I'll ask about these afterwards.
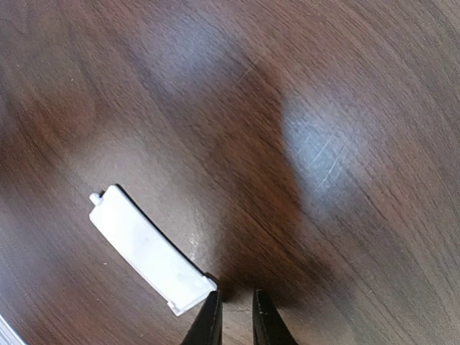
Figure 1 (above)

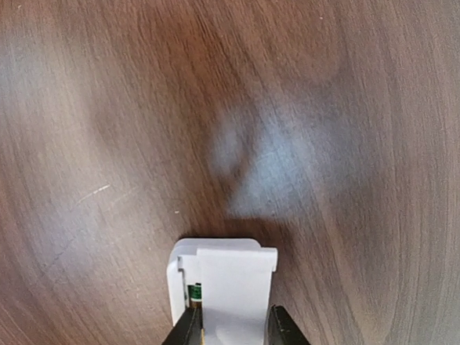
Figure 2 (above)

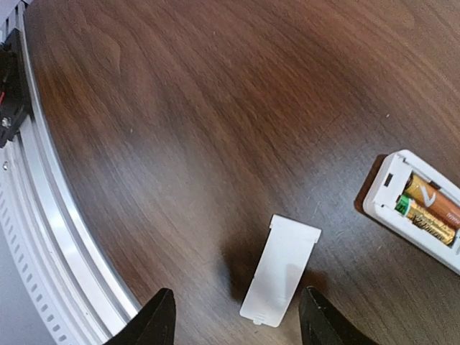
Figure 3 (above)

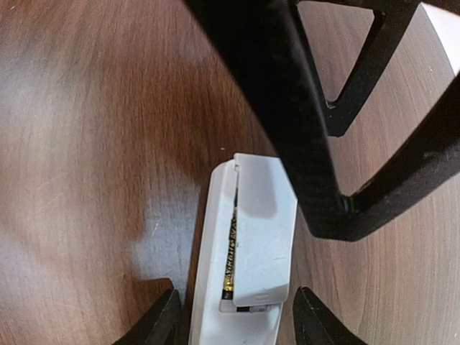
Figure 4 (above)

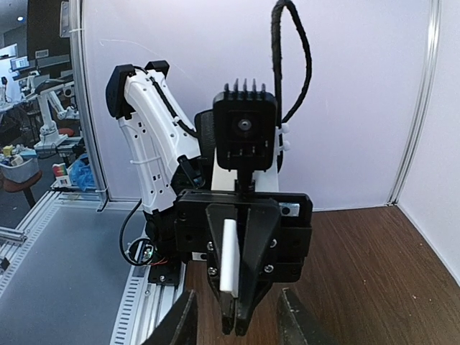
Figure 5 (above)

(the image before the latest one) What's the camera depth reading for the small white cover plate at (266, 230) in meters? 0.093 m.
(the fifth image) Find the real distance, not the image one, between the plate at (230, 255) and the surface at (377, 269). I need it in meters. 0.569 m.
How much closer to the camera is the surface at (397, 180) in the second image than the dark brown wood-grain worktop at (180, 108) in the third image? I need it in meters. 0.040 m.
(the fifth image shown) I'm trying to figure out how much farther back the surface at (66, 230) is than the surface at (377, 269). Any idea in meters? 0.082 m.
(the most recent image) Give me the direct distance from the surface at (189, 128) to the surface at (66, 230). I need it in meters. 0.547 m.
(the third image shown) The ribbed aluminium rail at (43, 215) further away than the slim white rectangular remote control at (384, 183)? Yes.
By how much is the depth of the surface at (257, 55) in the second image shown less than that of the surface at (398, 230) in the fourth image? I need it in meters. 0.067 m.
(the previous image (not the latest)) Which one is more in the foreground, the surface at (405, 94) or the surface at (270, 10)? The surface at (270, 10).
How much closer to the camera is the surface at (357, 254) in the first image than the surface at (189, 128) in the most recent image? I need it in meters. 0.247 m.
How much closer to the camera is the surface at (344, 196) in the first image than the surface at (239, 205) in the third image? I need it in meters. 0.050 m.
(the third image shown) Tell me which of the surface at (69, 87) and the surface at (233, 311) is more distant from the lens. The surface at (69, 87).
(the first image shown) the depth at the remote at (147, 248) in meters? 0.097 m.
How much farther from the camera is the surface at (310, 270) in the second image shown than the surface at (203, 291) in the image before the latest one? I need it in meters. 0.027 m.
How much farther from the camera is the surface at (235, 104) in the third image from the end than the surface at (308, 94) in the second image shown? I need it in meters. 0.042 m.
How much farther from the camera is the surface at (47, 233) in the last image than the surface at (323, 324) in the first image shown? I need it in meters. 0.469 m.
